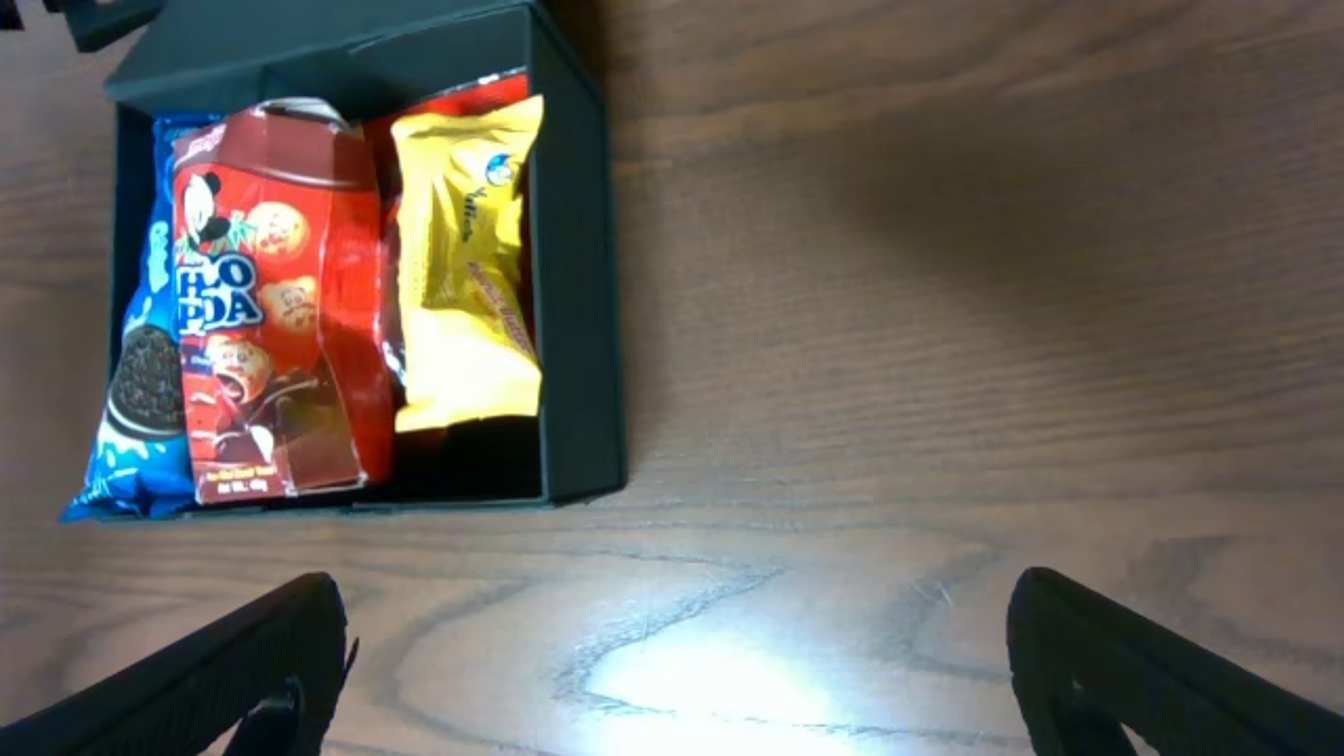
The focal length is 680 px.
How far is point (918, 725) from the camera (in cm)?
26.2
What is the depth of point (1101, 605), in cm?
7.7
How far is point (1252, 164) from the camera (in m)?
0.249
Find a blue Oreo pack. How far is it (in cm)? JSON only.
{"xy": [137, 479], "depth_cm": 25.2}
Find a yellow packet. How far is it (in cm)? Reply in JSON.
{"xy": [473, 374], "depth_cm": 22.4}
